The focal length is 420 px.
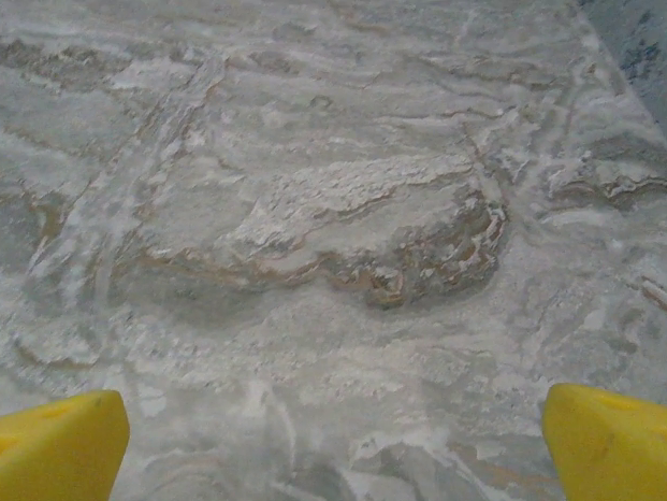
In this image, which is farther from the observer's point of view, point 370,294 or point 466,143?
point 466,143

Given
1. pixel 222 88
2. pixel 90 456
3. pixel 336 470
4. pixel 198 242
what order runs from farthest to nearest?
pixel 222 88 > pixel 198 242 > pixel 336 470 > pixel 90 456

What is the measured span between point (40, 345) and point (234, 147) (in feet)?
0.487

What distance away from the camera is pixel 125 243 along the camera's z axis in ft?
0.734

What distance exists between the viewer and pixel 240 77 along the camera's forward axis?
11.46 inches

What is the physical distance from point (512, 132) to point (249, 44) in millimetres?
199

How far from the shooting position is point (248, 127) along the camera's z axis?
26.9 cm

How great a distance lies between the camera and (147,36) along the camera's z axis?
1.007 feet

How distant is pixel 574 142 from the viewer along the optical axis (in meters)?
0.283

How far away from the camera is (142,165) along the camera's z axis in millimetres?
249

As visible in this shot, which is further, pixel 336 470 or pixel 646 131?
pixel 646 131

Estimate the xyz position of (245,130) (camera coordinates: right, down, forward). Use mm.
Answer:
(-56, -77, 268)

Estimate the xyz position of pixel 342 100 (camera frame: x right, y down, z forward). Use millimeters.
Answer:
(6, -103, 287)

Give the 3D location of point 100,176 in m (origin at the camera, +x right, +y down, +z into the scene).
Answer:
(-0.137, -0.043, 0.243)

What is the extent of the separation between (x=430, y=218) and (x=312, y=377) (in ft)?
0.370

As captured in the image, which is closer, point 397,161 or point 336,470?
point 336,470

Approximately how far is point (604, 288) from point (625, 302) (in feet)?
0.041

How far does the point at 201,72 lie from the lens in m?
0.292

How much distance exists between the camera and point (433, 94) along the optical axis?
0.971 feet

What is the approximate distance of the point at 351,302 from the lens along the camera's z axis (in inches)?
8.49

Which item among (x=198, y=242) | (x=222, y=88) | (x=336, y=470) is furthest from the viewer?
(x=222, y=88)

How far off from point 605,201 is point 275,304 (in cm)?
21.2

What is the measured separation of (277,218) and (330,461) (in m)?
0.127
